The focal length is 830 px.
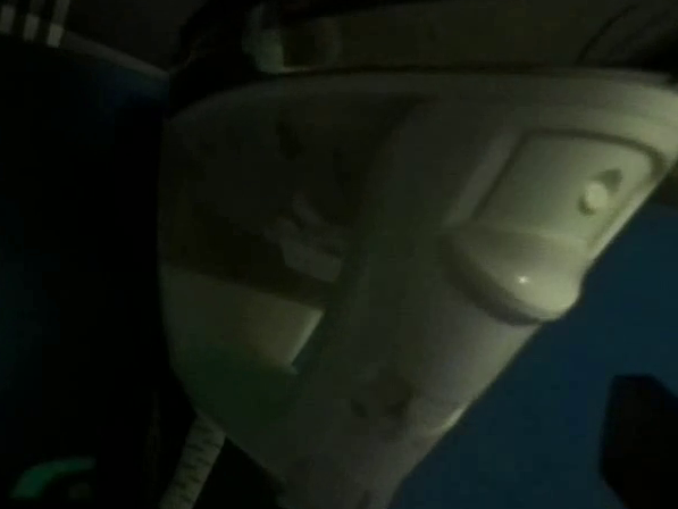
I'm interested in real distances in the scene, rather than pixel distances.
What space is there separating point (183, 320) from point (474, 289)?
0.524ft

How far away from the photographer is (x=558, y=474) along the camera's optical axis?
1.327 feet

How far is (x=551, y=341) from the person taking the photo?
41.8 cm

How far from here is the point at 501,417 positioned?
1.299 feet

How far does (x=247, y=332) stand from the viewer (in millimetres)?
278

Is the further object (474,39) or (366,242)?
(366,242)

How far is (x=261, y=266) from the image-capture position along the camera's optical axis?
27.0cm

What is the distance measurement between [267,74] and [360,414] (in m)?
0.08

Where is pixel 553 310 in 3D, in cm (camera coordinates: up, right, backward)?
(-1.1, 3.9, -16.1)

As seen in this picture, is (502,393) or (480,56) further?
(502,393)

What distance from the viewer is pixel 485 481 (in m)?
0.39

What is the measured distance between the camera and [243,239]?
0.874ft

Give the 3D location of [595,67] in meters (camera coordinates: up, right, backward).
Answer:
(0.031, 0.043, -0.150)

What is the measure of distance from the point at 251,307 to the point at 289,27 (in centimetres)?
11.4

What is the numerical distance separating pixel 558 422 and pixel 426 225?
27.2 cm

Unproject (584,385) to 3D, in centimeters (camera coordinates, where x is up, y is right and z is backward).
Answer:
(-6.5, 11.8, -42.2)

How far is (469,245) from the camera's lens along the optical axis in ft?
0.53

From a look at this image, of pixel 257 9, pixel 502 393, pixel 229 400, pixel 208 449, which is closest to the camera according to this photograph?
pixel 257 9

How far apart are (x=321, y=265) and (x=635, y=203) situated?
4.22 inches

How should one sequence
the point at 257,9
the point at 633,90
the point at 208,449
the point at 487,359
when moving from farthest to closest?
1. the point at 208,449
2. the point at 257,9
3. the point at 487,359
4. the point at 633,90

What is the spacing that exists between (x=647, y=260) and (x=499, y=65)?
32.5 centimetres

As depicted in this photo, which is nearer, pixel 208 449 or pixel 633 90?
pixel 633 90

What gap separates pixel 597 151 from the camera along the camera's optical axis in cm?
15.2
